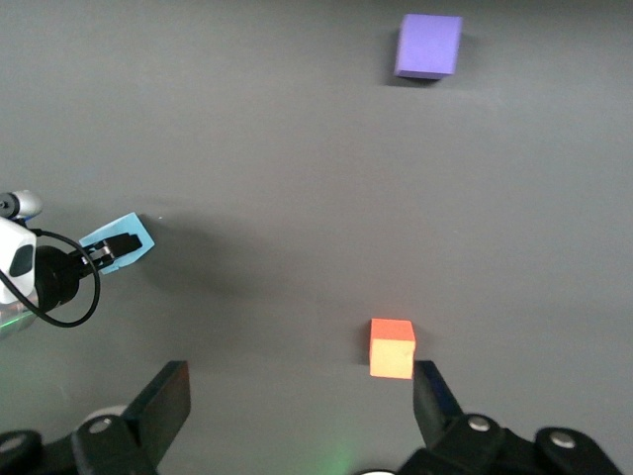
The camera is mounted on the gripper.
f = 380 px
Prompt: Taking depth into account, what's the distance between the orange block near x=392, y=347 and the purple block near x=428, y=47?
1. 39 cm
2. 65 cm
Response: 1

Prompt: How much is the width of the orange block near x=392, y=347?
1. 7 cm
2. 10 cm
Response: 1

Prompt: Is it the purple block near x=428, y=47 or the orange block near x=392, y=347 that's farther from the camera?
1. the purple block
2. the orange block
Response: 2

